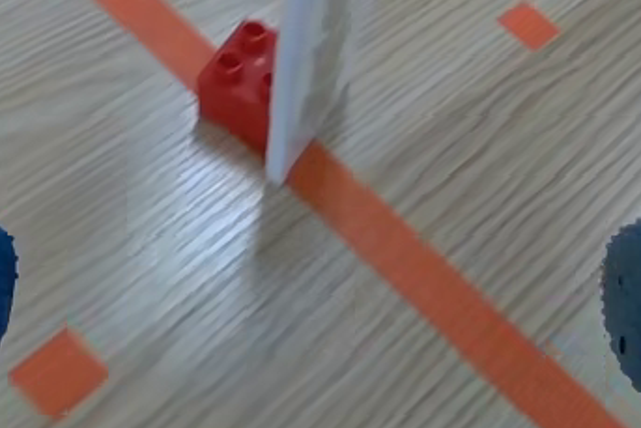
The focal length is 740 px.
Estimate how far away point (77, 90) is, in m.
0.248
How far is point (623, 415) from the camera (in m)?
0.209
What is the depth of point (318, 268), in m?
0.224
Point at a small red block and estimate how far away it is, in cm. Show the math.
Pixel: (236, 79)
Endpoints: (230, 132), (240, 24)
Size in pixels = sqrt((240 - 230)^2 + (132 - 24)^2) = 108 px
True size ≈ 3.5 cm
Depth = focal length * true size / size in pixels = 740 * 3.5 / 108 = 24.0 cm
